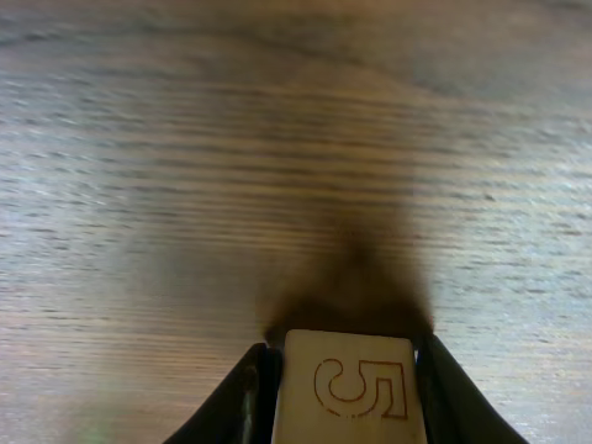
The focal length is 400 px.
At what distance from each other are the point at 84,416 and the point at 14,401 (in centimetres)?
2.0

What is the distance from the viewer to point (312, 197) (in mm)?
70

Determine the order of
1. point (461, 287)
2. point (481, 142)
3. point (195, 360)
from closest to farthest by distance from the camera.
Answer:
point (481, 142)
point (461, 287)
point (195, 360)

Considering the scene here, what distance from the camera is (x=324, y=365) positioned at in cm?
8.2

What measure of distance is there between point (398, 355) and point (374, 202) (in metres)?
0.035

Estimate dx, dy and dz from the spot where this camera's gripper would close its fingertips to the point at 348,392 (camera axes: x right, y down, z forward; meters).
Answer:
(0.002, 0.000, -0.017)

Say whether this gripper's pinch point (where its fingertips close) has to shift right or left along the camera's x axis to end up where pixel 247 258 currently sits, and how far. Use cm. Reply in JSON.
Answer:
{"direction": "left", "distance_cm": 1.8}

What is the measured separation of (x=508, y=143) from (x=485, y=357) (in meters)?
0.062

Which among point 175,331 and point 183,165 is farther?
point 175,331

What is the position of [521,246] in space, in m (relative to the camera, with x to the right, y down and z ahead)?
(0.043, 0.005, 0.073)

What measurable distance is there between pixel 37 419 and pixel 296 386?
4.10 inches

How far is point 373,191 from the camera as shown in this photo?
0.222 feet

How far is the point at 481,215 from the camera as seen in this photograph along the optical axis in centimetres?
6.9

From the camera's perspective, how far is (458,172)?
0.209 feet

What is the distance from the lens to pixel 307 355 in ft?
0.272

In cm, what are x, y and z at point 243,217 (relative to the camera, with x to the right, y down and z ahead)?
(-0.9, -0.1, 7.4)

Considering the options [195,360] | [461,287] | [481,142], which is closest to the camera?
[481,142]

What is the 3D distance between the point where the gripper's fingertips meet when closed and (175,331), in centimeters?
3.8

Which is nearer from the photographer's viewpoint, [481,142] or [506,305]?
[481,142]

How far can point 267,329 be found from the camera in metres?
0.095

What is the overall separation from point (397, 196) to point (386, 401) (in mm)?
41

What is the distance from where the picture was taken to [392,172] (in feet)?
0.213

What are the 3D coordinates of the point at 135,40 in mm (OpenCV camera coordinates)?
(-21, -24, 55)

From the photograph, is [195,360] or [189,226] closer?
[189,226]

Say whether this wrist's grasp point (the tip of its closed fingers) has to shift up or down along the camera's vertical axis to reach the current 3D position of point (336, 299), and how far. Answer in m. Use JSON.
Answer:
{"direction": "up", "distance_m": 0.017}

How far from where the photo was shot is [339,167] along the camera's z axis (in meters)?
0.065

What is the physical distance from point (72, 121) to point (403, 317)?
7.4cm
